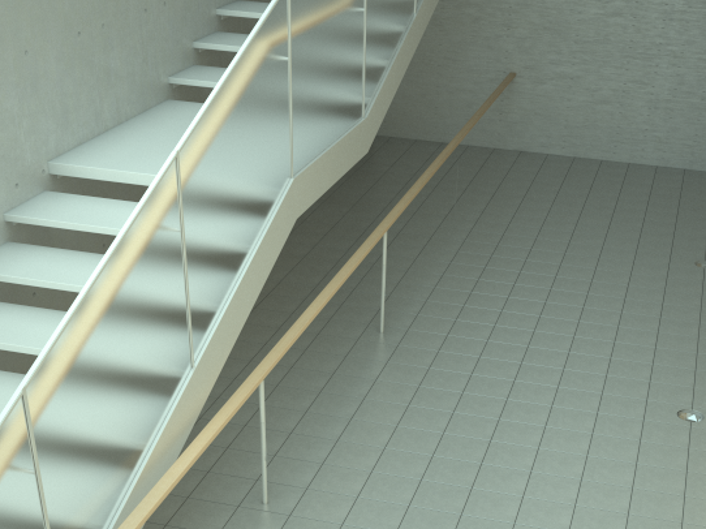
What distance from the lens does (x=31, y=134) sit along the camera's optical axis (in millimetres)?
7066

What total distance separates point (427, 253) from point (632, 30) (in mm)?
4353

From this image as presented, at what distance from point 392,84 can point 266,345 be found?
211cm

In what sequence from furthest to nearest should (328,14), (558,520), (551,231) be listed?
(551,231) > (328,14) > (558,520)

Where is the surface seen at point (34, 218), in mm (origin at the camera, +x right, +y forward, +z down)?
(-1814, 6745, -230)

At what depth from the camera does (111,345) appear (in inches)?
188

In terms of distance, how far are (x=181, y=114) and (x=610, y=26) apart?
21.8 ft

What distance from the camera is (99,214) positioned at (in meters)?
6.84

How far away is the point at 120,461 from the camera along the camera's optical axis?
16.1 ft

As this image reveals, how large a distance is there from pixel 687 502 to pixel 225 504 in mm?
2828

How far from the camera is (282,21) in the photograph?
6.47 metres

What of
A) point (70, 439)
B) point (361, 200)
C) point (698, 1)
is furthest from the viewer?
point (698, 1)

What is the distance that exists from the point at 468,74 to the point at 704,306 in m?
5.33

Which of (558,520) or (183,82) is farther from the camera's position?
(183,82)

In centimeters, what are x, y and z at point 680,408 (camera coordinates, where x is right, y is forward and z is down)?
(233, 785, 99)

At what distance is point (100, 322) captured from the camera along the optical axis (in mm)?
4664

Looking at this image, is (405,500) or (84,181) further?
(84,181)

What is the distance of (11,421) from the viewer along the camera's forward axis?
13.2ft

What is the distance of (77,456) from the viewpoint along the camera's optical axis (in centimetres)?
452

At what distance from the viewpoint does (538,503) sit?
21.6 feet

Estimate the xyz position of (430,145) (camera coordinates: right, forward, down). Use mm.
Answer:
(945, 14311, -1357)

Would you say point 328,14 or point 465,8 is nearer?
point 328,14

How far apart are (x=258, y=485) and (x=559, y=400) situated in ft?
7.90
